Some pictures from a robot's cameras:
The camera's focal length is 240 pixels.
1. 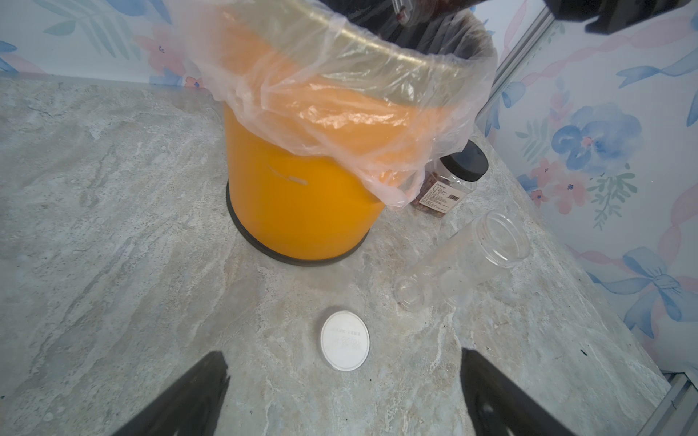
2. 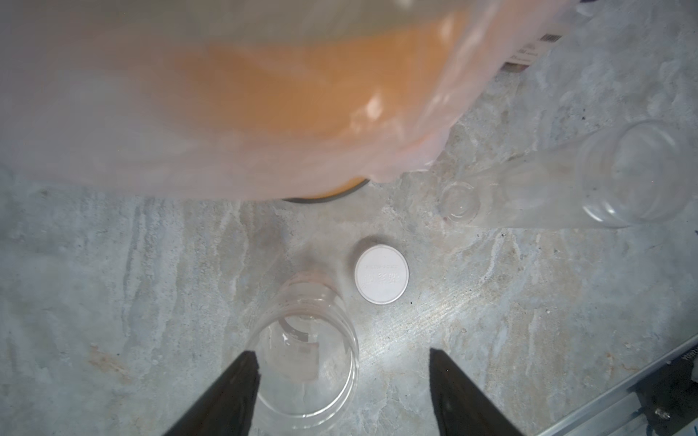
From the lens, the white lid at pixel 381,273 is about 276 millimetres away.
